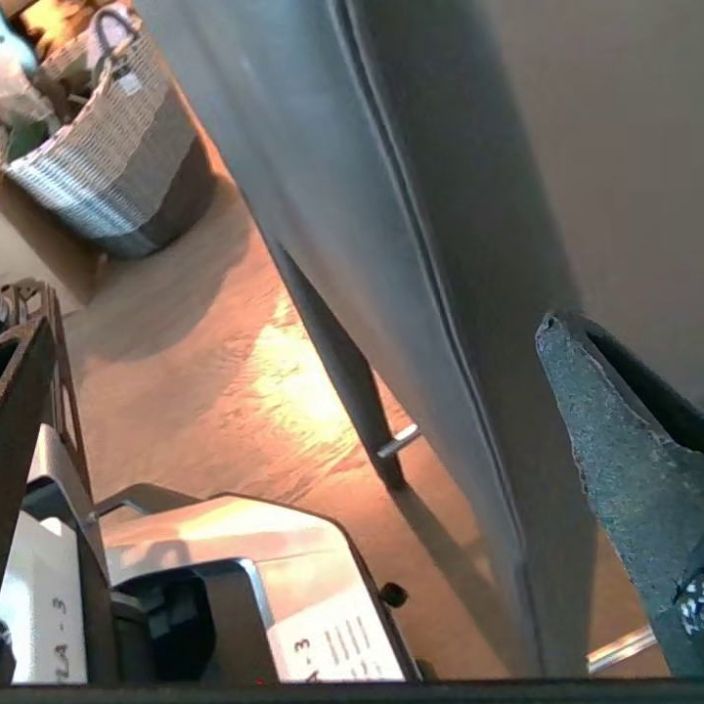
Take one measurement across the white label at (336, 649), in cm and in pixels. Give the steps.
True size ≈ 9.7 cm
Edge pixels: (279, 673), (384, 631)
Apparent size = √((384 − 279)² + (673 − 631)²) = 113 px
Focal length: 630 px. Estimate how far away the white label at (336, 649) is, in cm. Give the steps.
Depth = focal length × true size ÷ apparent size = 630 × 9.7 ÷ 113 = 54.1 cm
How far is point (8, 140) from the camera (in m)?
1.177
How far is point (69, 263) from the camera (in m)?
1.268
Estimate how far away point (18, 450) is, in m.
0.105
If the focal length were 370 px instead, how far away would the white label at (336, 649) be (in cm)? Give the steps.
Depth = focal length × true size ÷ apparent size = 370 × 9.7 ÷ 113 = 31.8 cm
